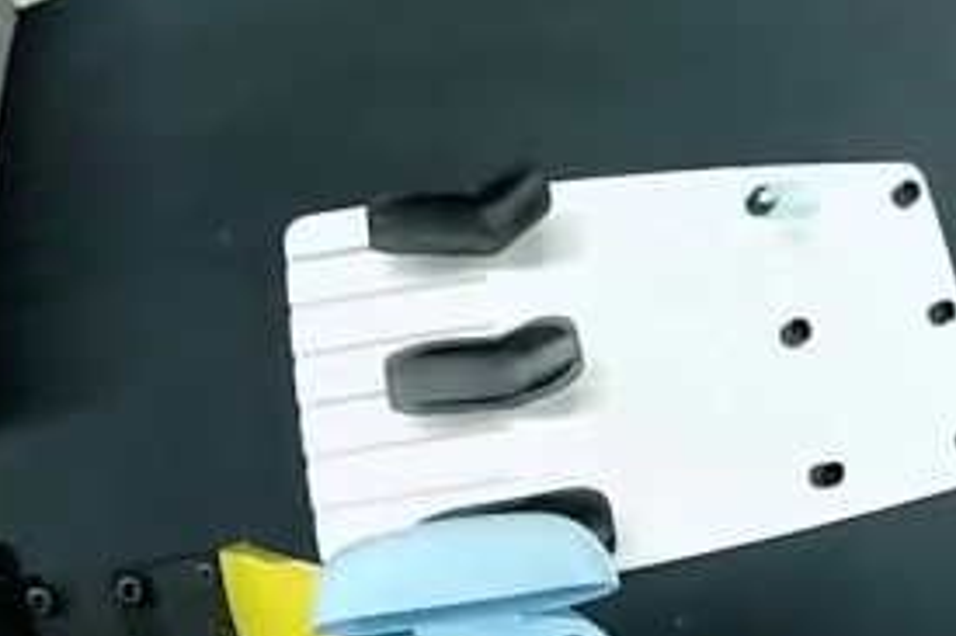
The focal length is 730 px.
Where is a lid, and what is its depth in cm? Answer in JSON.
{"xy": [481, 564], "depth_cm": 10.6}
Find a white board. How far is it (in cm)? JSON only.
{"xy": [703, 425], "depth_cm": 28.8}
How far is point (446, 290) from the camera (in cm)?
28.2
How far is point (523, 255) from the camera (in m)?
0.289
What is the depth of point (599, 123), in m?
0.315
